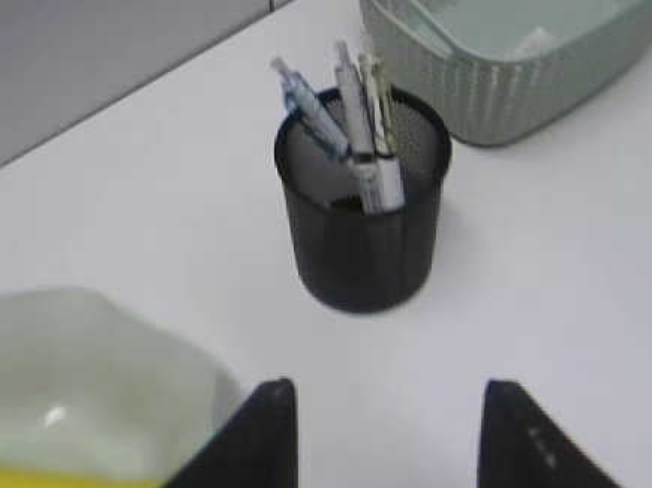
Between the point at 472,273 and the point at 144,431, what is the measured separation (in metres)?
0.189

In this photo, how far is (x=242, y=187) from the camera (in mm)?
448

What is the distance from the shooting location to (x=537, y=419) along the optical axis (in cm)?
10.0

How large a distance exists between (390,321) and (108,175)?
0.645 ft

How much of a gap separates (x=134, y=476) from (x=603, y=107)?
0.352 meters

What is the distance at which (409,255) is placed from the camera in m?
0.356

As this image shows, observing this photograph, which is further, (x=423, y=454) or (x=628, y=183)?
(x=628, y=183)

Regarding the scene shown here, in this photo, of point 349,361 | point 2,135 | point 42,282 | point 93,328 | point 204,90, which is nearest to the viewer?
point 93,328

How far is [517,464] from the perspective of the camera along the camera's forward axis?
0.299ft

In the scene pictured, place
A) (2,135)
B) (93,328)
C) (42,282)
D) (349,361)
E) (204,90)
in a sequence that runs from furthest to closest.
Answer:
(204,90) > (2,135) > (42,282) > (349,361) > (93,328)

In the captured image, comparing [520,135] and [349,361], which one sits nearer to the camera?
[349,361]

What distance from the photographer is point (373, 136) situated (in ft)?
1.159

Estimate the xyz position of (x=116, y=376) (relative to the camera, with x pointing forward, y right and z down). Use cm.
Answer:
(35.8, -9.9, 6.3)

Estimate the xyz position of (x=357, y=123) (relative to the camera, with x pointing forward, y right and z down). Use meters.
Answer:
(0.346, 0.015, -0.057)

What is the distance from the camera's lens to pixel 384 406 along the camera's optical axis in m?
0.370

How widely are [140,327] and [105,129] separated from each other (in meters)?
0.183

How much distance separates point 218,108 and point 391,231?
20.1 centimetres

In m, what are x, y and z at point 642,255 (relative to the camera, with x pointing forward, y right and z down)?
(0.407, 0.178, 0.006)

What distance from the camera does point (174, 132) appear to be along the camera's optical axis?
0.474 metres

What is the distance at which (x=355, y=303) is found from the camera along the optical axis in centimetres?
38.5

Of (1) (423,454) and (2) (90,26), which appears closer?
(1) (423,454)

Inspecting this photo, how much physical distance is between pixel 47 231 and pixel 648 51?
40.3cm

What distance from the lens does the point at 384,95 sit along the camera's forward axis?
0.344m
